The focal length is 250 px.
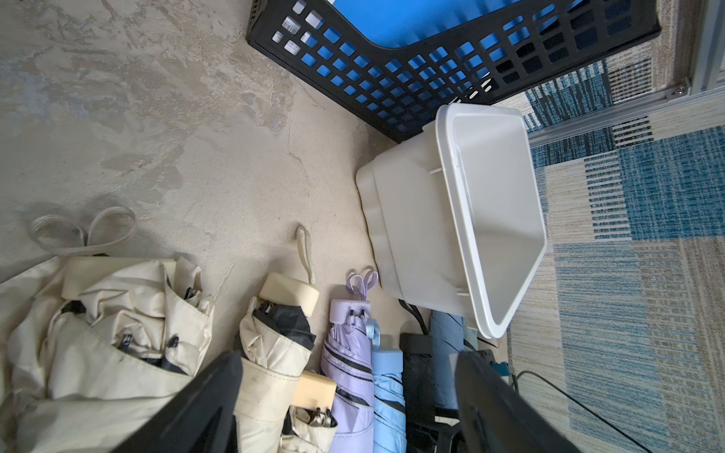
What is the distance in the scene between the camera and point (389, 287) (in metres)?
0.331

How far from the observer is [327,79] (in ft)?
0.993

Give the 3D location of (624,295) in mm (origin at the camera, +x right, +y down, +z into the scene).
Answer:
(605, 156, 557)

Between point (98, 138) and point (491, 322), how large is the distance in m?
0.344

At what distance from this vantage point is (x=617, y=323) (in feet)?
1.823

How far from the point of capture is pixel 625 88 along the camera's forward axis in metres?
0.586

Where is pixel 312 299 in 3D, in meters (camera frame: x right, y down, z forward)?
(-0.034, 0.064, 0.219)

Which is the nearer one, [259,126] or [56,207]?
[56,207]

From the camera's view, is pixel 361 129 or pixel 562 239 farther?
pixel 562 239

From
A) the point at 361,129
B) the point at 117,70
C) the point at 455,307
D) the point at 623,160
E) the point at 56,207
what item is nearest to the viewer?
the point at 56,207

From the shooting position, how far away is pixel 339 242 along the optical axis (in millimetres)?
310

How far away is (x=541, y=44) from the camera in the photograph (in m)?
0.240

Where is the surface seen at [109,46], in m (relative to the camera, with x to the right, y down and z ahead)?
(-0.179, -0.121, 0.187)

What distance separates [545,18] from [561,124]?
25.61 inches

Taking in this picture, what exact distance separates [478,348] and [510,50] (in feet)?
1.452

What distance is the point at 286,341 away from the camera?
0.627ft

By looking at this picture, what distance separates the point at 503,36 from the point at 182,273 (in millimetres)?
336

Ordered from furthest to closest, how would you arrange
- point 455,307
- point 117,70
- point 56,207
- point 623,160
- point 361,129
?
1. point 623,160
2. point 361,129
3. point 455,307
4. point 117,70
5. point 56,207

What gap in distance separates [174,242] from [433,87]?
0.310 m

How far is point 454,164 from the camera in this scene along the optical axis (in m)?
0.220

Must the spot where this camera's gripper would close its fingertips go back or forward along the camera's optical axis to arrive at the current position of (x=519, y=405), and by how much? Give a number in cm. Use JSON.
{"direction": "back", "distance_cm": 2.8}

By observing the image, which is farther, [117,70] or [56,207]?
[117,70]

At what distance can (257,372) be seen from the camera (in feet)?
0.594

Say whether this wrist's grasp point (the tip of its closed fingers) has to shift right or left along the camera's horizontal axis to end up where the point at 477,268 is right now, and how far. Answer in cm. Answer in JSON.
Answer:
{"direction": "right", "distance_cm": 11.1}

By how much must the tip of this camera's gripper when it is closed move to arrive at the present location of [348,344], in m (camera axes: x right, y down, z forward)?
(-0.003, 0.070, 0.166)

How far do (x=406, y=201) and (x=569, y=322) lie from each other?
0.635m

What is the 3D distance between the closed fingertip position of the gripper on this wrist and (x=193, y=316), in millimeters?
116
